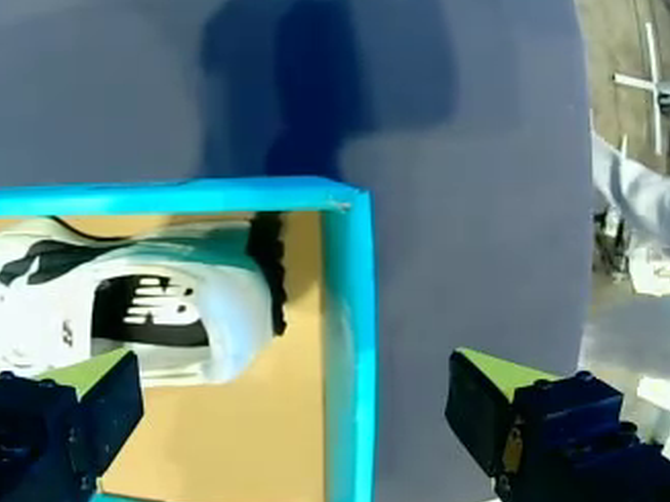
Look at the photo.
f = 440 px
range to the surface at <103, 314>: 25.0 cm.
the surface at <648, 93> vs the surface at <576, 482> closest: The surface at <576, 482>.
the surface at <195, 52> vs the surface at <322, 369> farther: The surface at <322, 369>.
depth to the surface at <44, 19>: 25.0 cm.
measured distance the surface at <576, 482> to the surface at <103, 314>: 27.0 cm.
the surface at <308, 347> depth from viewpoint: 32.0 cm.
